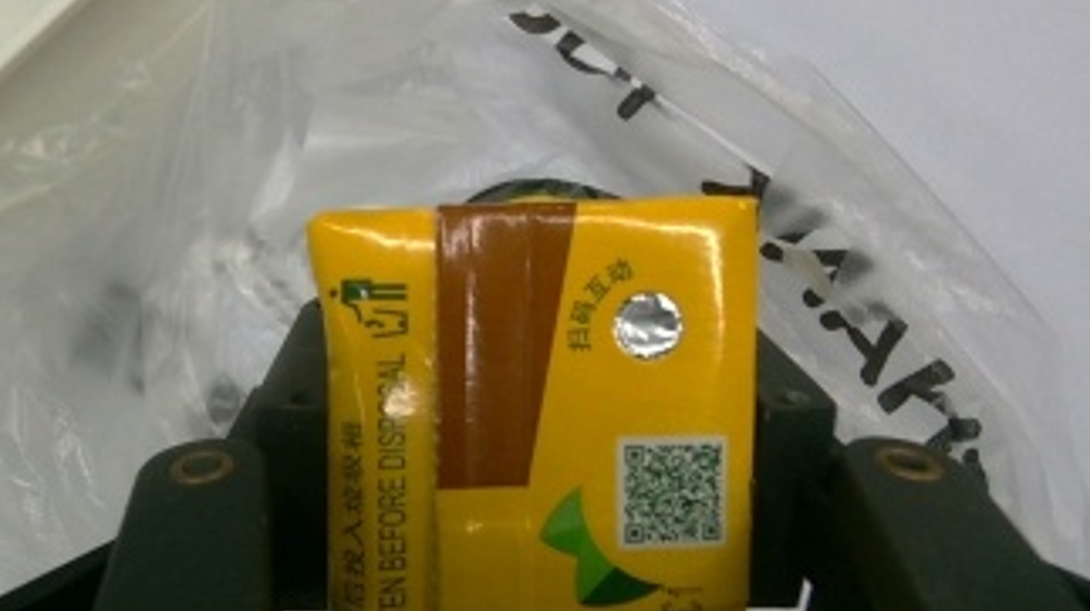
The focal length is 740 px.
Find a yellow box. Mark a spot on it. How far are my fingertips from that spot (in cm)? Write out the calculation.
Where the fingertips would meet: pixel (528, 362), depth ≈ 11.2 cm
Yellow box: pixel (545, 325), depth ≈ 7.3 cm
Ahead = object depth − fingertip depth = 7.3 − 11.2 = -3.9 cm
Right of the fingertips ≈ -0.1 cm
Down from the fingertips ≈ -0.6 cm
Distance = √(ahead² + right² + down²) = √((-3.9)² + (-0.1)² + (-0.6)²) = 3.9 cm
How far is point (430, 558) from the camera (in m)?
0.07
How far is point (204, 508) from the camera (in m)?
0.07
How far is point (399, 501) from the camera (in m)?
0.07
